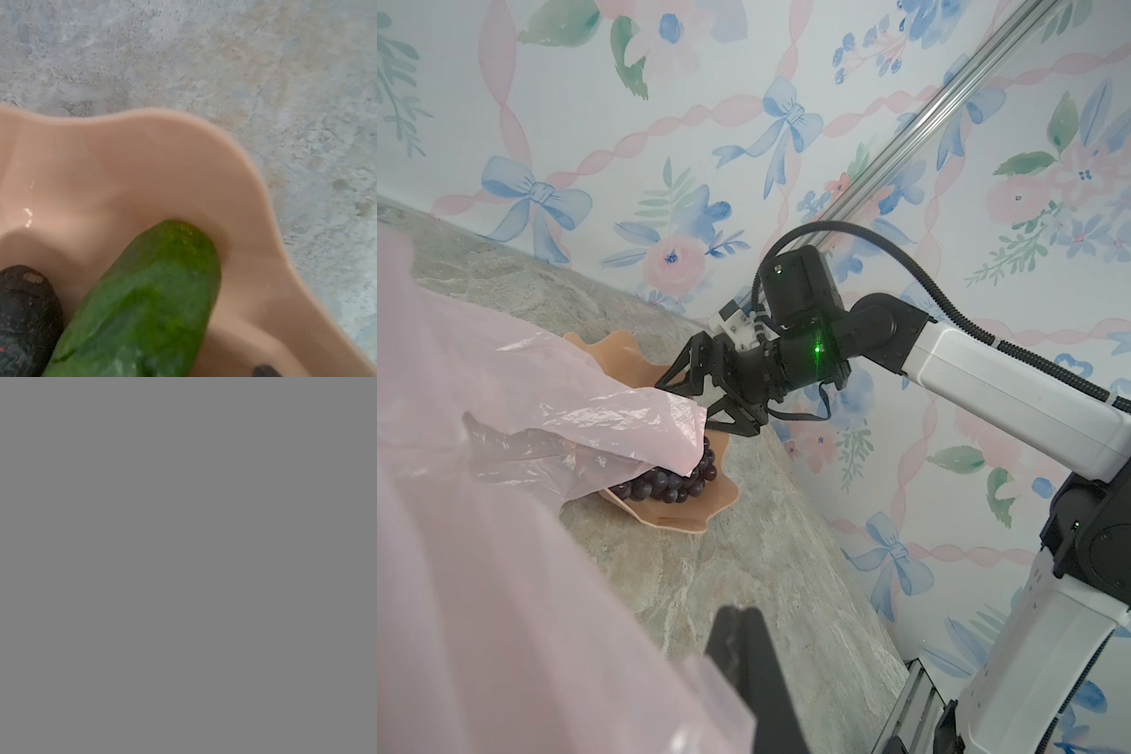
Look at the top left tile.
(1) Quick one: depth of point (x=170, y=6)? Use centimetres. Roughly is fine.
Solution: 14 cm
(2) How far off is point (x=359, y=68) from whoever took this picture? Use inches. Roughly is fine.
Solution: 6 in
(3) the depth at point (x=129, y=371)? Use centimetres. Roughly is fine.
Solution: 9 cm
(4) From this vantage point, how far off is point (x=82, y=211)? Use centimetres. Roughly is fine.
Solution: 12 cm
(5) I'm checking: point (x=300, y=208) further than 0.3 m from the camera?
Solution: nope
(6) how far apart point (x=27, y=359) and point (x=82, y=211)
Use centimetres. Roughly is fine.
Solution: 6 cm
